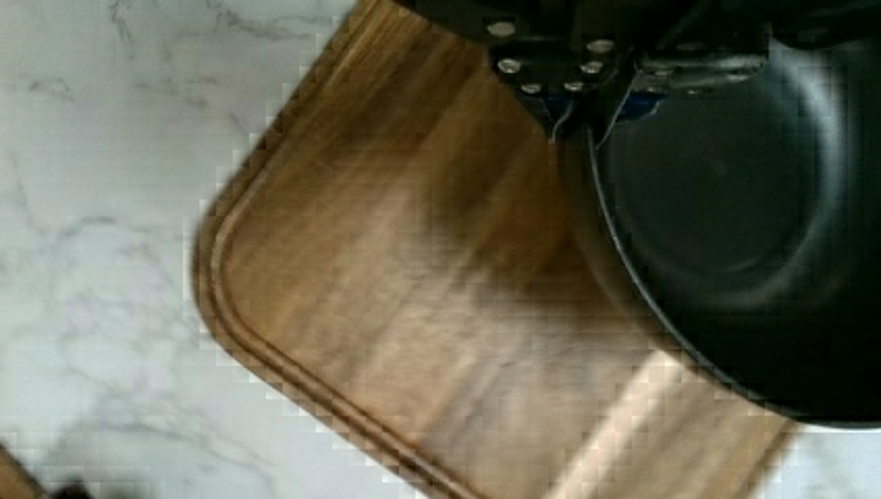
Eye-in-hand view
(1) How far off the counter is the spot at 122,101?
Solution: 0.000 m
